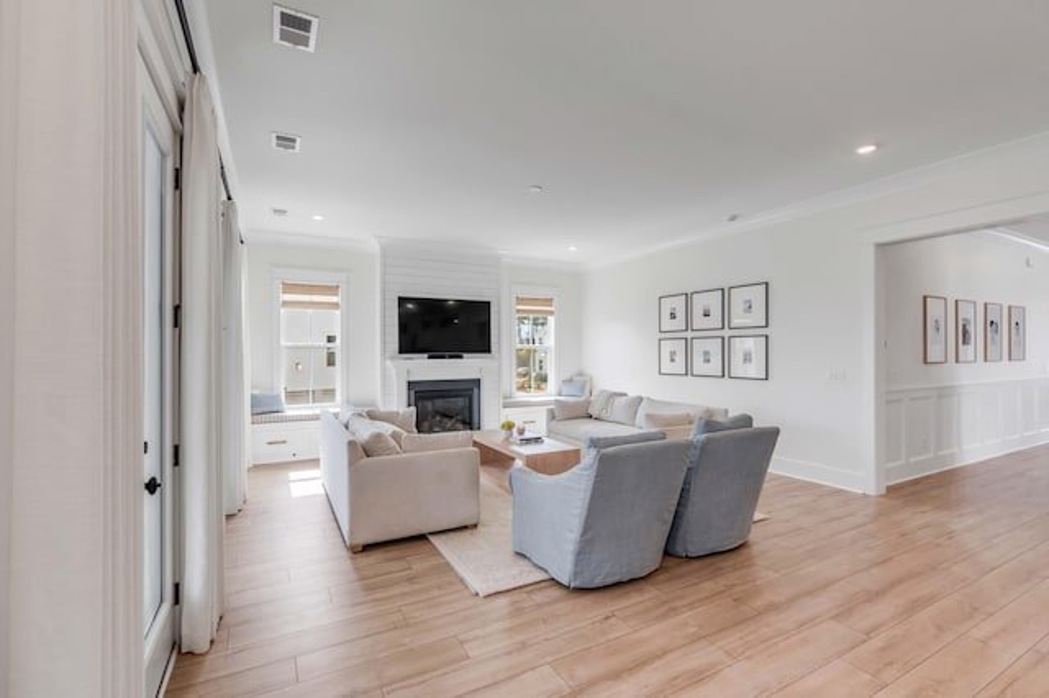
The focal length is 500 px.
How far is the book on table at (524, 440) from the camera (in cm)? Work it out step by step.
Endpoints: (510, 441), (543, 437)
Real size ≈ 33.0 cm
Apparent size = √((543 − 510)² + (441 − 437)²) = 33 px
Distance from the camera = focal length × real size ÷ apparent size = 500 × 33.0 ÷ 33 = 500.0 cm
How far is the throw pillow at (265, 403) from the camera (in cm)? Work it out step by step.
Endpoints: (250, 403), (283, 403)
Real size ≈ 40.3 cm
Apparent size = 283 − 250 = 33 px
Distance from the camera = focal length × real size ÷ apparent size = 500 × 40.3 ÷ 33 = 610.6 cm
